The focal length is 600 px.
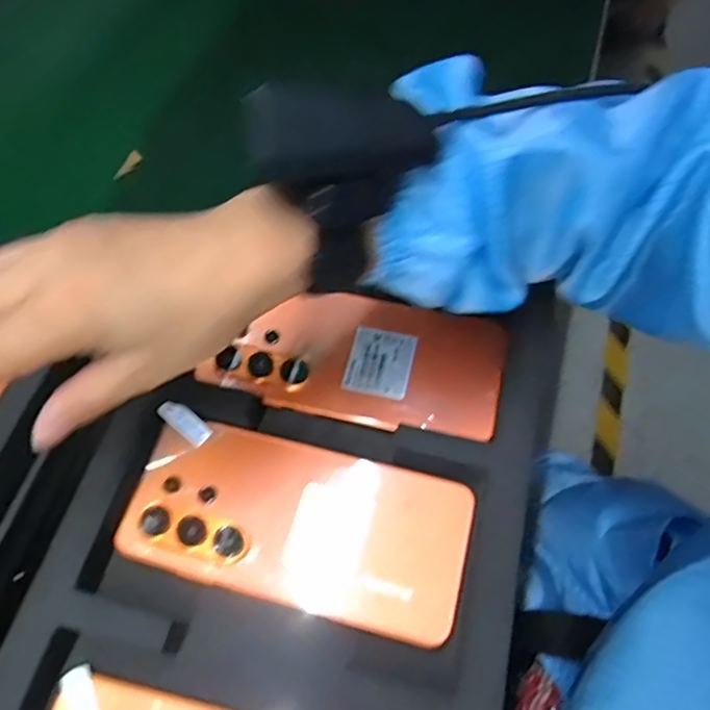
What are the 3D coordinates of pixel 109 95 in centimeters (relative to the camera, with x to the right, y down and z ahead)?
(-36.6, -38.8, 90.2)

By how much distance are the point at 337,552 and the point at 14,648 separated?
152mm

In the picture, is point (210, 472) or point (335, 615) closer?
point (335, 615)

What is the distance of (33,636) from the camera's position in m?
0.274

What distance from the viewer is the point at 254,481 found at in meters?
0.319

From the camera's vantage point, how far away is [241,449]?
0.328 metres

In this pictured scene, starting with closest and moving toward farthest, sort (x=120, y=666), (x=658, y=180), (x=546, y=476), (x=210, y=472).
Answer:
(x=658, y=180) → (x=120, y=666) → (x=210, y=472) → (x=546, y=476)

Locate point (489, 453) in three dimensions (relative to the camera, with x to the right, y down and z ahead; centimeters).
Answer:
(6.8, 5.0, 30.6)

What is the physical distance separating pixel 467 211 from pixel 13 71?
0.921 metres

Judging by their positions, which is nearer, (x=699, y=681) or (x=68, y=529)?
(x=699, y=681)

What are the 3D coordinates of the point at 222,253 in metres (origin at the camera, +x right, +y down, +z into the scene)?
(-0.049, -0.037, 0.222)

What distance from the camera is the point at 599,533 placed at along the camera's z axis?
0.477m

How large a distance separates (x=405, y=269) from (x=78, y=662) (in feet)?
0.765

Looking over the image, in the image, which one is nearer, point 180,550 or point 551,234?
point 551,234

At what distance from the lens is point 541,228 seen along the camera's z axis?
0.255 meters

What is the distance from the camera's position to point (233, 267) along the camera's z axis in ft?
0.735

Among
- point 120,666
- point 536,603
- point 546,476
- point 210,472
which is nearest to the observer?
point 120,666

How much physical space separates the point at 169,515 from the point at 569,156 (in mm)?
249

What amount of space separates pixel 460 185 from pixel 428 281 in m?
0.043

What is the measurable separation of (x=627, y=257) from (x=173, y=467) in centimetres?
24.7

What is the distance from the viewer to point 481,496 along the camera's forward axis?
0.303 meters

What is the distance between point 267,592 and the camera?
0.289 meters

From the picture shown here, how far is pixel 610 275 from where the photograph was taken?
0.269m
